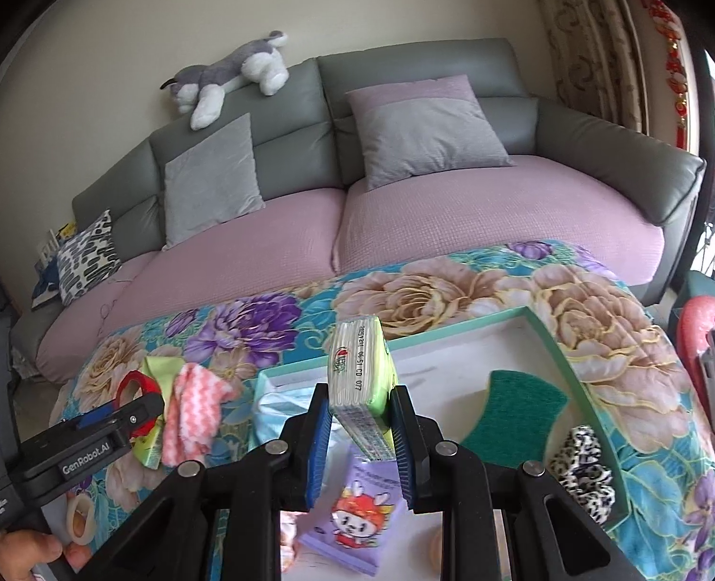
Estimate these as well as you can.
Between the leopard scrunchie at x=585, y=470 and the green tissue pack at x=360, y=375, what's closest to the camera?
green tissue pack
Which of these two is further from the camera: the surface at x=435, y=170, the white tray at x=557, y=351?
surface at x=435, y=170
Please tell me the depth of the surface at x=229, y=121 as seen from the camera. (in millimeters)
868
